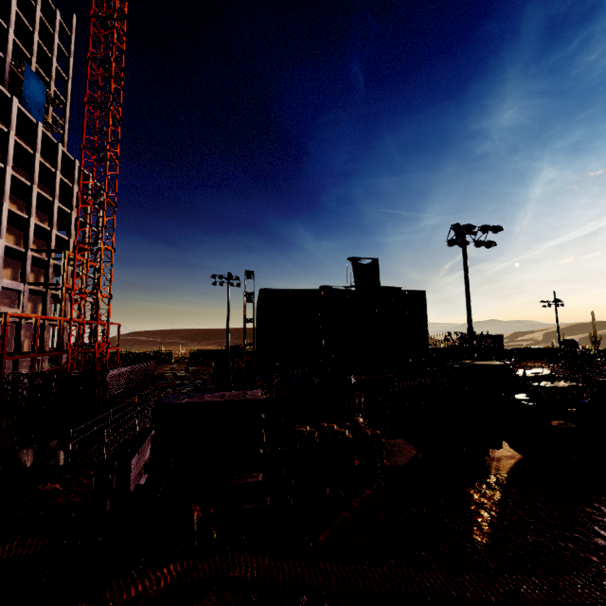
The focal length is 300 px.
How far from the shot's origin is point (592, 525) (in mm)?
8570

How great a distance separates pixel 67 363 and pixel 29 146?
33.3 metres

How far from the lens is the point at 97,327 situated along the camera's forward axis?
29.2 metres

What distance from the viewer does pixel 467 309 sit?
54.2 ft

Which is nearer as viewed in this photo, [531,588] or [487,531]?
[531,588]

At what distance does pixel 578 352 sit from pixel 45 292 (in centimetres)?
7205

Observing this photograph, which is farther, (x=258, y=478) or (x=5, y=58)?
(x=5, y=58)

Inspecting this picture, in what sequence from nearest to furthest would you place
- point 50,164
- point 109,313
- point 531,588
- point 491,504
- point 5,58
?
1. point 531,588
2. point 491,504
3. point 109,313
4. point 5,58
5. point 50,164

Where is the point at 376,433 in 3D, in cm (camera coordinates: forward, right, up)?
(1269, 307, -545)

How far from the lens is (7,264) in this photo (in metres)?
37.4

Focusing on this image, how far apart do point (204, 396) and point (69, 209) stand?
46.4m

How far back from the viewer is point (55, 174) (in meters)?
40.2

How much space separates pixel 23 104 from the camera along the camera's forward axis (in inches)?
1469

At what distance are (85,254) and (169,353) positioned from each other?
24614 millimetres

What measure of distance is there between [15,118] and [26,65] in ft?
36.2

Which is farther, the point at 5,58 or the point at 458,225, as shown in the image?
the point at 5,58

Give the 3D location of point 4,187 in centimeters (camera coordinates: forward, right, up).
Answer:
(3181, -3137, 1218)

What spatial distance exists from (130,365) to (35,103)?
36.3 m

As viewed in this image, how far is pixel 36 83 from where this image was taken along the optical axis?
39.6 m

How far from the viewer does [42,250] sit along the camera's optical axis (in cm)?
3566

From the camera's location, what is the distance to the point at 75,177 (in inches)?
1752

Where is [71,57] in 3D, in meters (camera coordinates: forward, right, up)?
(50.28, -38.42, 40.77)

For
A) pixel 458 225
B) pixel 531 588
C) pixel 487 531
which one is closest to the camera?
pixel 531 588
